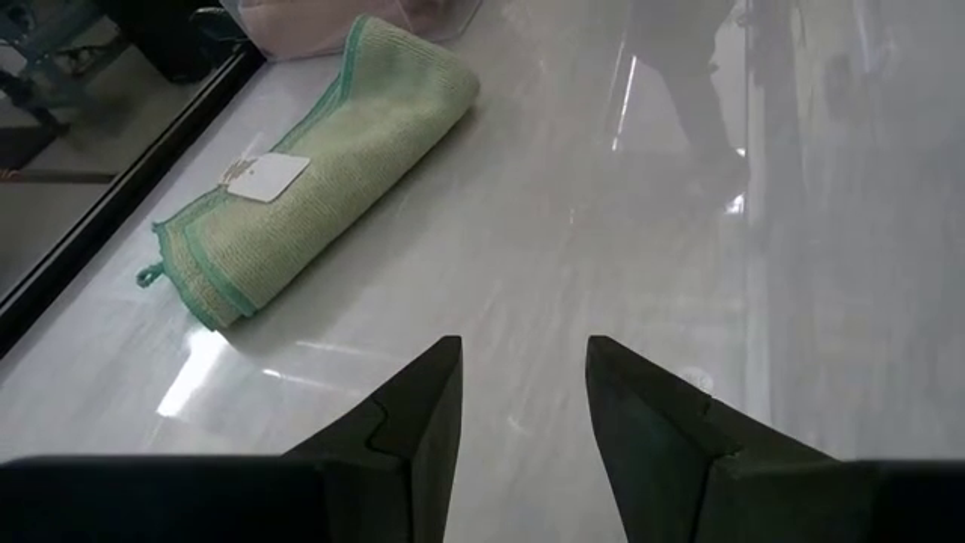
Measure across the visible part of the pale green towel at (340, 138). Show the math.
Physical size ≈ 19.7 cm
Opposite edges: (183, 298), (432, 46)
Size in the image = sqrt((432 - 183)^2 + (298 - 46)^2) = 354 px
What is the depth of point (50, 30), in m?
3.115
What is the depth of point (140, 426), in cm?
24.2
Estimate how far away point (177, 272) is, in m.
0.248
